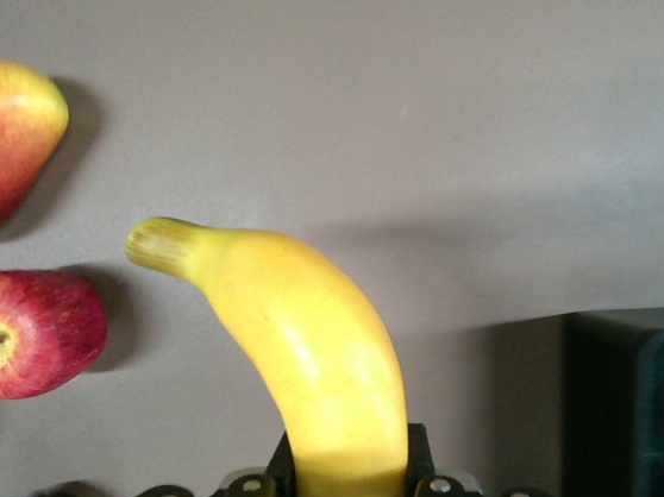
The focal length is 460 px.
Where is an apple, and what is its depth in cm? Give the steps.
Pixel: (54, 326)
Edge pixels: (53, 270), (53, 389)
Size in the image = 389 − 270 = 119 px
Real size ≈ 6.6 cm
Depth = focal length × real size / size in the image = 460 × 6.6 / 119 = 25.5 cm
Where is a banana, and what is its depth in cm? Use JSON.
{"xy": [311, 332], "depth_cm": 12.8}
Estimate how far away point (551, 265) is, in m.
0.30
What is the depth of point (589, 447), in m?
0.28
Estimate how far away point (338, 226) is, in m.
0.29
